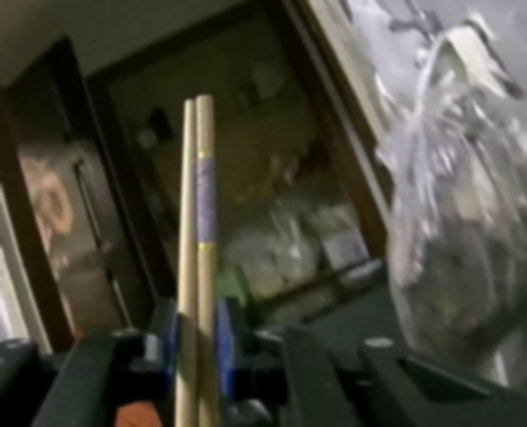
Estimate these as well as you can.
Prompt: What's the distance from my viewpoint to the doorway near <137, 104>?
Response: Approximately 7 feet

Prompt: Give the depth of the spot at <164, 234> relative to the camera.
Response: Approximately 7 feet

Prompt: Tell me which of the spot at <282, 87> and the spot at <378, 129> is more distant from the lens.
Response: The spot at <282, 87>

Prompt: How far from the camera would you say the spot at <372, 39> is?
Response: Approximately 2 feet

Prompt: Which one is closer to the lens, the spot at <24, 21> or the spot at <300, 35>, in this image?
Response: The spot at <24, 21>

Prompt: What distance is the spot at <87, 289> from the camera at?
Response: Approximately 5 feet

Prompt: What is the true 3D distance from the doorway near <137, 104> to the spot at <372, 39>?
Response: Approximately 5 feet

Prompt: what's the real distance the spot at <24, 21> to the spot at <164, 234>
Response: Approximately 3 feet

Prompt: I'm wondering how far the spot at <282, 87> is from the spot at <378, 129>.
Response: Approximately 4 feet

